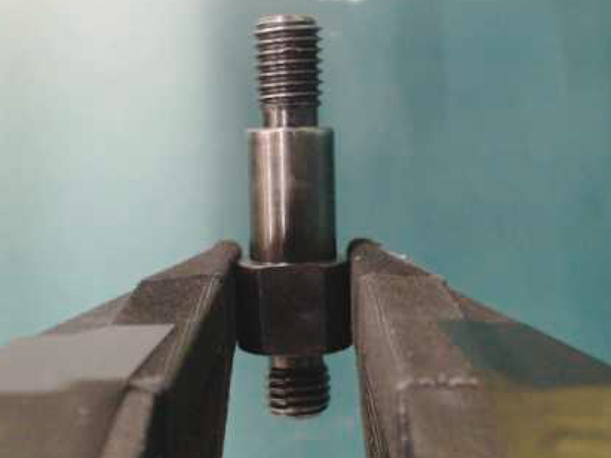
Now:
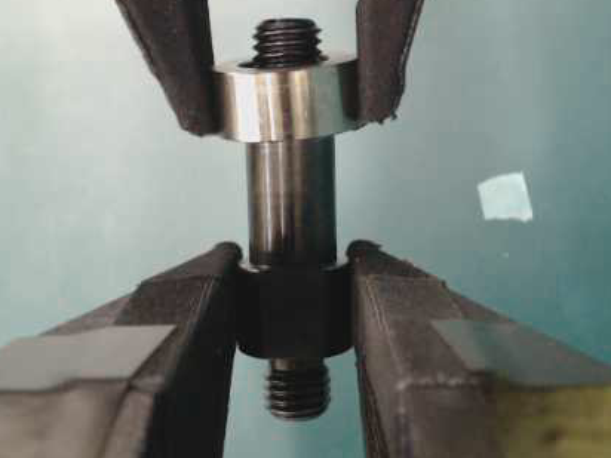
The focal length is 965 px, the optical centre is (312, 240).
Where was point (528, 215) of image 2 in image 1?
out of view
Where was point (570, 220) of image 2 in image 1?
[399, 2]
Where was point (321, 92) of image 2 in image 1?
moved
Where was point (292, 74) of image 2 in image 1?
moved
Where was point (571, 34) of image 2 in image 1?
out of view
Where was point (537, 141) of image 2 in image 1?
out of view
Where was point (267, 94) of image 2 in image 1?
moved
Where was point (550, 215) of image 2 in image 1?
out of view
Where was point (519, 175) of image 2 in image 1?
out of view
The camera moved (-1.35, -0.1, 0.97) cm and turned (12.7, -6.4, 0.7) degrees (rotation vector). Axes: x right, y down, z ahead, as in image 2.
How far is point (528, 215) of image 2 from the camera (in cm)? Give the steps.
Same point in image 1: out of view, so can't triangulate
Depth by eye ≈ 22.8 cm
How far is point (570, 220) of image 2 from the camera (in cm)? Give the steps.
Same point in image 1: (399, 2)
Lens distortion: small
Without the rotation = (399, 2) rotated by (-12.7, 6.4, -0.7) degrees = (504, 217)
Shift in x = 504 - 570 = -66 px
Pixels from centre = 504 - 312 = 192 px
Depth = (focal length × move right - pixels from centre × move ahead) / shift = (965 × (-1.35) - 192 × 0.97) / (-66) = (-1302.75 - 186.24) / (-66) = -1488.99 / (-66) = 22.6 cm
